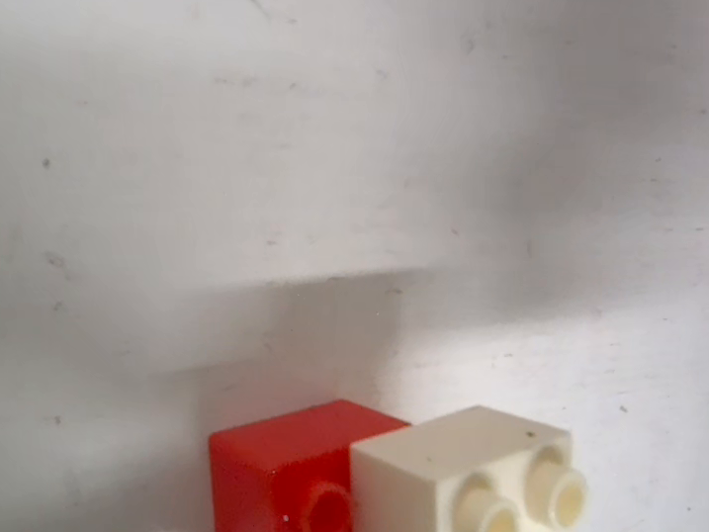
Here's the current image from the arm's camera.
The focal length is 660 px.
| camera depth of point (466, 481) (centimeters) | 9.7 |
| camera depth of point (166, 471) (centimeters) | 10.7 |
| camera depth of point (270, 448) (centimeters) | 10.5 |
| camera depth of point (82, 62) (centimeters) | 9.3 |
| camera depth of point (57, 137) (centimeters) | 9.1 |
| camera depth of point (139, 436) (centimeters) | 10.3 |
